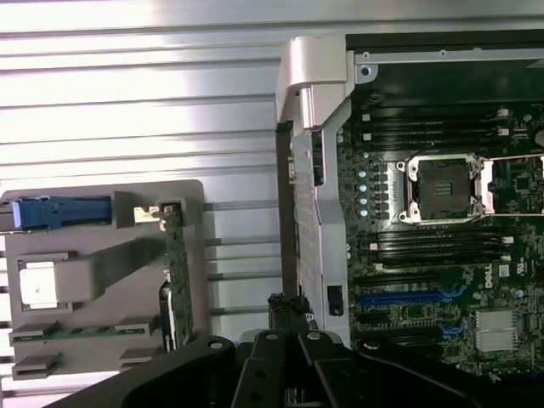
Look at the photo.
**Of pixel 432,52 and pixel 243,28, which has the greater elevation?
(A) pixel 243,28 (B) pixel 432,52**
B

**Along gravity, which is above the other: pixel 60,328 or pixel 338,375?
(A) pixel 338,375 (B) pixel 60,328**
A

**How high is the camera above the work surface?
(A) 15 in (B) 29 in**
A

